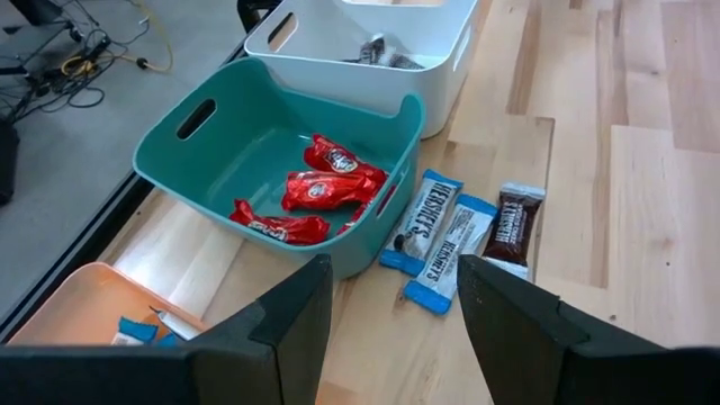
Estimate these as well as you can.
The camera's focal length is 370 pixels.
For this image, determine the depth of the dark bar at column 516, row 219.
about 26.3 centimetres
For this image, determine the depth of pixel column 469, row 286.
about 9.6 centimetres
For this image, determine the depth of the blue wrapper at column 147, row 326.
about 25.4 centimetres
For this image, determine the depth of pixel column 663, row 153.
about 28.4 centimetres
For this image, determine the depth of pixel column 534, row 63.
about 37.0 centimetres
For this image, determine the depth of pixel column 392, row 128.
about 29.3 centimetres
Need to know if pixel column 64, row 108 is further from the camera than pixel column 428, row 336.
yep
Checking: how far is pixel column 109, row 338 from my camera right now?
about 26.5 centimetres
